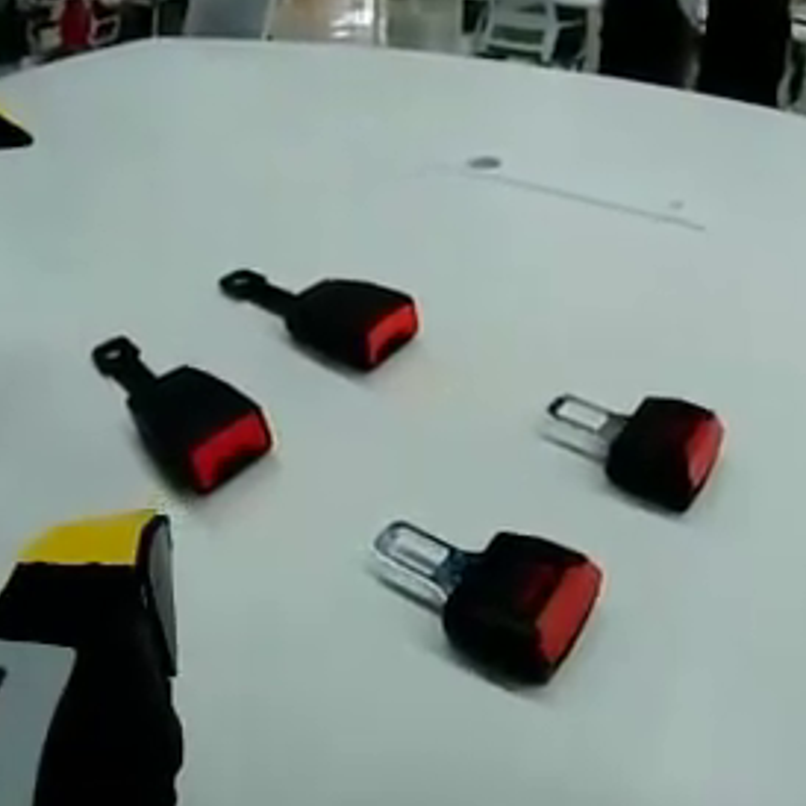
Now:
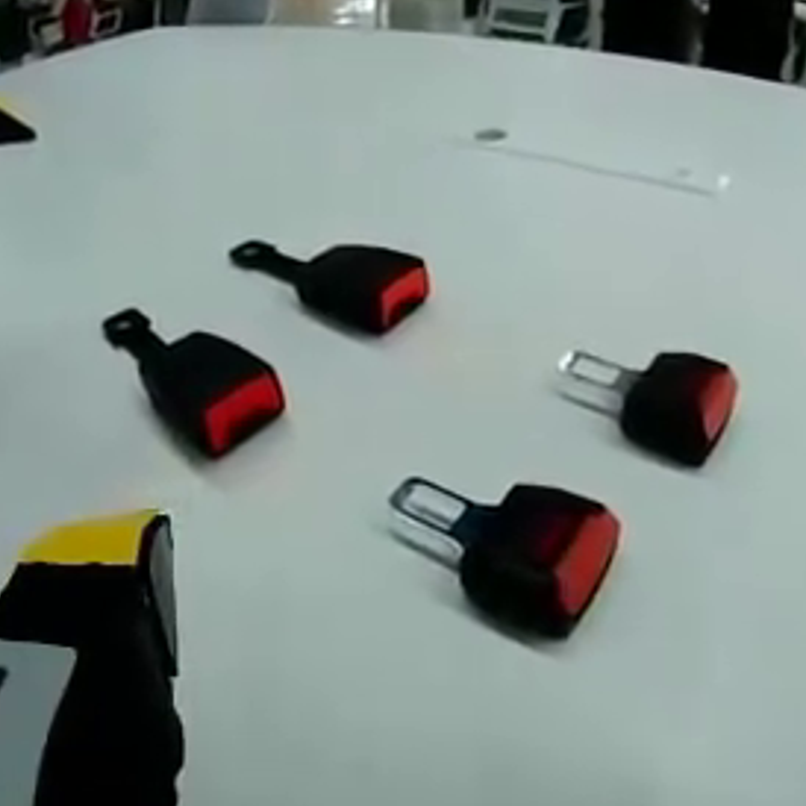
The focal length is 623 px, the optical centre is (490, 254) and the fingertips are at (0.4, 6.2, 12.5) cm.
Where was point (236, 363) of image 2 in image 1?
[224, 400]
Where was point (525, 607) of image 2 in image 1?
[506, 655]
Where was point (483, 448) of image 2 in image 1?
[468, 491]
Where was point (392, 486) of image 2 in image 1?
[377, 529]
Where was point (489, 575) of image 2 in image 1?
[471, 623]
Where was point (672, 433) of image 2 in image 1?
[657, 480]
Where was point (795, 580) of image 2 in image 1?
[776, 626]
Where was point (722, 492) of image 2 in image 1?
[706, 537]
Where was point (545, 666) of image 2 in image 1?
[526, 709]
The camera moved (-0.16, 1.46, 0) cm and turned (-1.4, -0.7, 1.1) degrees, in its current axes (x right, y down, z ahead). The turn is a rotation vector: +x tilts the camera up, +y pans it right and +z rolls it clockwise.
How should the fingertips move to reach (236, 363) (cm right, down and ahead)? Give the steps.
Match in image 1: (224, 400)
Lens distortion: too large to triangulate
Estimated depth ~ 28.8 cm
Right of the camera ~ -12.6 cm
Down from the camera ~ 5.4 cm
Offset = (right, down, depth) - fingertips = (-12.6, 5.4, 28.8) - (0.4, 6.2, 12.5) = (-13.0, -0.8, 16.3) cm
Would closing now pinch that exact spot? no
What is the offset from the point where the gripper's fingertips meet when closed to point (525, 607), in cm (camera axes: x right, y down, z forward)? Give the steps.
Match in image 1: (506, 655)
Lens distortion: too large to triangulate
Estimated depth ~ 19.5 cm
Right of the camera ~ 1.2 cm
Down from the camera ~ 12.5 cm
Offset = (right, down, depth) - fingertips = (1.2, 12.5, 19.5) - (0.4, 6.2, 12.5) = (0.8, 6.3, 7.0) cm
Would closing now pinch that exact spot? no
